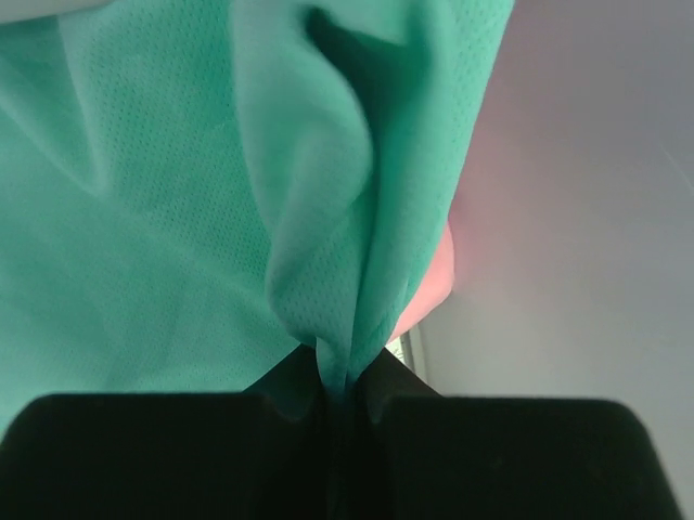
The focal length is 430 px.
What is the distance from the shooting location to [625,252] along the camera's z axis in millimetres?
190

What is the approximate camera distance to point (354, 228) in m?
0.095

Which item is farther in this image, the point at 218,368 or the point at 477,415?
the point at 218,368

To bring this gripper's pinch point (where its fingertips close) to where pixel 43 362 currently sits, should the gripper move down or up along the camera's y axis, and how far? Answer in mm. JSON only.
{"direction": "down", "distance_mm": 21}

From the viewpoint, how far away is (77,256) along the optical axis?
16.7 centimetres

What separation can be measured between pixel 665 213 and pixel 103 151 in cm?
21.2

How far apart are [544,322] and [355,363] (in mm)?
197

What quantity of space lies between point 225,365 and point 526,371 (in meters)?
0.213

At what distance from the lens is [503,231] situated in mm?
246

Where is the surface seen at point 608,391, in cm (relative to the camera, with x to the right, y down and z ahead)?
(14.8, 7.2, 23.8)

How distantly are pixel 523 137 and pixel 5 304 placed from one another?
0.238 meters

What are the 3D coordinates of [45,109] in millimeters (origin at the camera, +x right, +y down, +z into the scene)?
(-106, -54, 148)

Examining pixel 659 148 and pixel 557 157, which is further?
pixel 557 157

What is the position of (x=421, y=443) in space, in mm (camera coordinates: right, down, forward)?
(5, 13, 32)

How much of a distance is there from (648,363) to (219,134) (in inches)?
8.75

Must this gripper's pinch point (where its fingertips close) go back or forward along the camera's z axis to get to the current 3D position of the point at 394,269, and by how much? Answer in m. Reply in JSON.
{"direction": "back", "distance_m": 0.054}

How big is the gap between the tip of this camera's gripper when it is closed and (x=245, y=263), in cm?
4.2

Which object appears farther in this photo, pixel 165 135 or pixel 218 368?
pixel 218 368

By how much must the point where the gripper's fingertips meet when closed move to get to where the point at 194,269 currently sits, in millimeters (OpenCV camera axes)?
(-57, -17, 13)

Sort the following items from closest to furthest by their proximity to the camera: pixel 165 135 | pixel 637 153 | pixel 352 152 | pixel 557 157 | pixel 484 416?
pixel 484 416 → pixel 352 152 → pixel 165 135 → pixel 637 153 → pixel 557 157

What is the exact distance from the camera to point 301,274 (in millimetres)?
97

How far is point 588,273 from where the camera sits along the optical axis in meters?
0.212

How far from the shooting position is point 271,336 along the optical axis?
164 mm

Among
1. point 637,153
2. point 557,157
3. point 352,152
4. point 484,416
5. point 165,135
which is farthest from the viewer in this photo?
point 557,157

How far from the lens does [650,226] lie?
0.175 meters

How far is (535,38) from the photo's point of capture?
17.7cm

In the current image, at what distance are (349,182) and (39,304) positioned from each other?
0.497 feet
